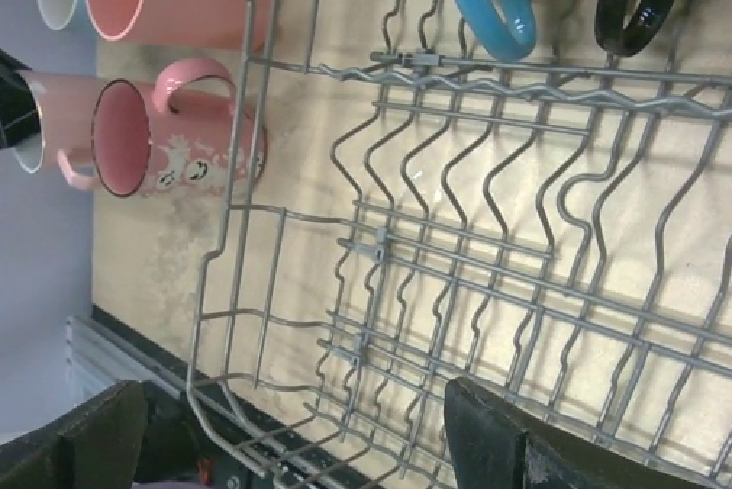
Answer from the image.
Suppose the black handle seen at column 624, row 39 gets bumped rightward in the photo. Does that move it toward the centre? Answer: no
If a cloth is pulled across the picture starting from the left edge, which gets covered first: the black handle seen at column 624, row 39 or the small blue handled mug seen at column 508, row 35? Answer: the small blue handled mug
